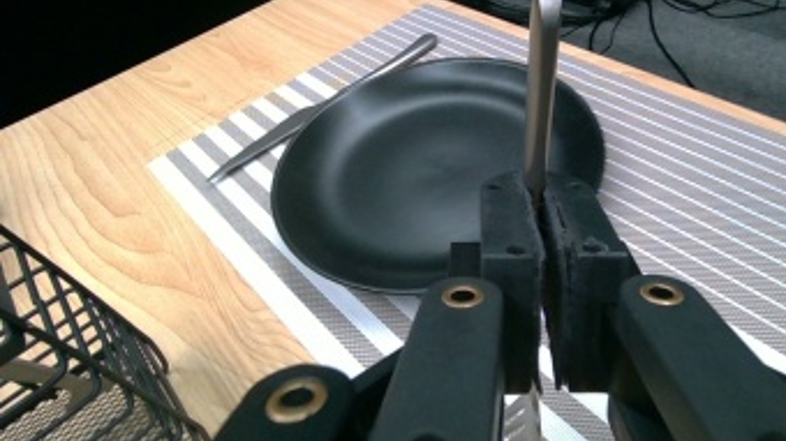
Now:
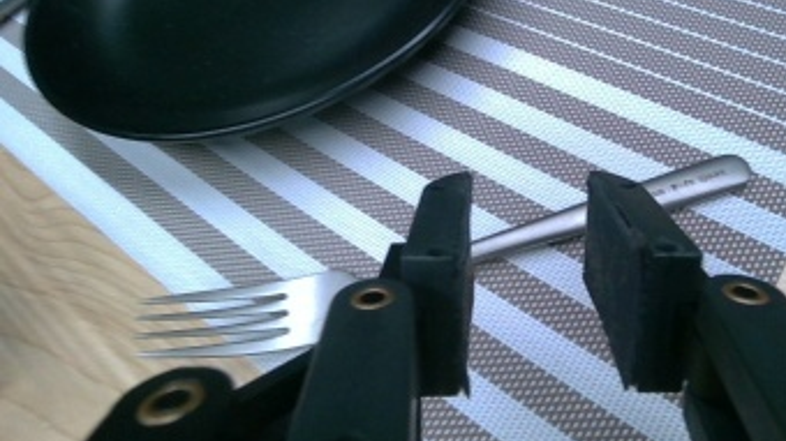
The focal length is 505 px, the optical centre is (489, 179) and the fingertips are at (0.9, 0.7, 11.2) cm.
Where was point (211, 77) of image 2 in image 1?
[390, 241]
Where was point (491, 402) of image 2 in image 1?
out of view
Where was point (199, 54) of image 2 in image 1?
[382, 221]
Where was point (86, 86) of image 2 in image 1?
[306, 232]
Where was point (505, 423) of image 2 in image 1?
out of view
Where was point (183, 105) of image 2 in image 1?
[372, 261]
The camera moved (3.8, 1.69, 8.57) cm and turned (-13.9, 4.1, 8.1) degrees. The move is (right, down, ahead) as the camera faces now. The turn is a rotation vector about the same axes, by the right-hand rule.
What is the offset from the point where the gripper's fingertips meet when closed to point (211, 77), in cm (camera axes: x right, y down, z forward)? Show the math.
Same point in image 1: (390, 241)
Lens distortion: small
Without the rotation = (390, 241) rotated by (13.9, -4.1, -8.1) degrees = (353, 134)
Shift in x = 353 − 211 = 142 px
Pixels from centre = 353 − 489 = -136 px
Depth = (focal length × move right − pixels from centre × move ahead) ÷ shift = (505 × 3.8 − (-136) × 8.57) ÷ 142 = (1919 − (-1165.52)) ÷ 142 = 3084.52 ÷ 142 = 21.7 cm
Right of the camera = (x − centre x) × depth ÷ focal length = (211 − 489) × 21.7 ÷ 505 = -11.9 cm
Down from the camera = (y − centre y) × depth ÷ focal length = (77 − 179) × 21.7 ÷ 505 = -4.4 cm
Offset = (right, down, depth) − fingertips = (-11.9, -4.4, 21.7) − (0.9, 0.7, 11.2) = (-12.8, -5.1, 10.5) cm
Is that point where the fingertips would close? no
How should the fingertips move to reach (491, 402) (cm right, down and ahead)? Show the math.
Same point in image 1: out of view, so can't triangulate
Depth by eye ≈ 14.3 cm
Right of the camera = (x − centre x) × depth ÷ focal length = (491 − 489) × 14.3 ÷ 505 = 0.1 cm
Down from the camera = (y − centre y) × depth ÷ focal length = (402 − 179) × 14.3 ÷ 505 = 6.3 cm
Offset = (right, down, depth) − fingertips = (0.1, 6.3, 14.3) − (0.9, 0.7, 11.2) = (-0.8, 5.6, 3.1) cm
Is that point where the fingertips would close? no
